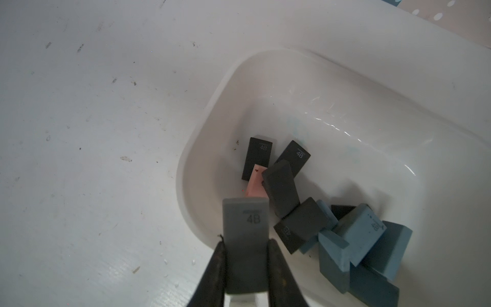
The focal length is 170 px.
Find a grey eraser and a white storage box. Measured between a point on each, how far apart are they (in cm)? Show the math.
Grey eraser: at (245, 221), depth ≈ 9.0 cm
White storage box: at (191, 159), depth ≈ 13.2 cm
Offset across the image ≈ 5.0 cm
Depth offset = 13.2 - 9.0 = 4.2 cm
Total distance = √(offset across the image² + depth offset²) = √(5.0² + 4.2²) = 6.5 cm
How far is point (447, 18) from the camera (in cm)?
25.1
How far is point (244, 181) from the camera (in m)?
0.187
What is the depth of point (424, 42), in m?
0.230
